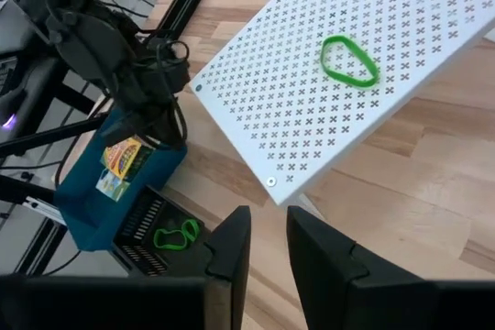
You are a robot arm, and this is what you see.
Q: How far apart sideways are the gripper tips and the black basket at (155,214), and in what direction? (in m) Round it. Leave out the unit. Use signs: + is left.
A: +0.15
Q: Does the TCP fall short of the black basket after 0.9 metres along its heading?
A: nope
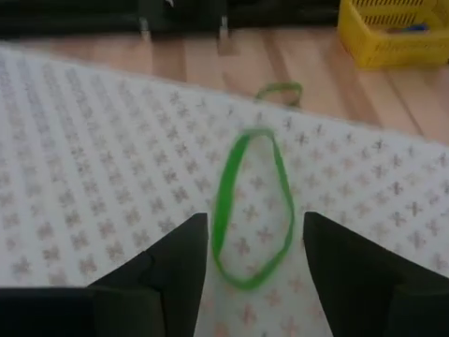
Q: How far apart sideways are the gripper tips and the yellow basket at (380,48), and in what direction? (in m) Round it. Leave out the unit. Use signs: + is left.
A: -0.17
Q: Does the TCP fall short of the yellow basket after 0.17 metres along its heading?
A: yep
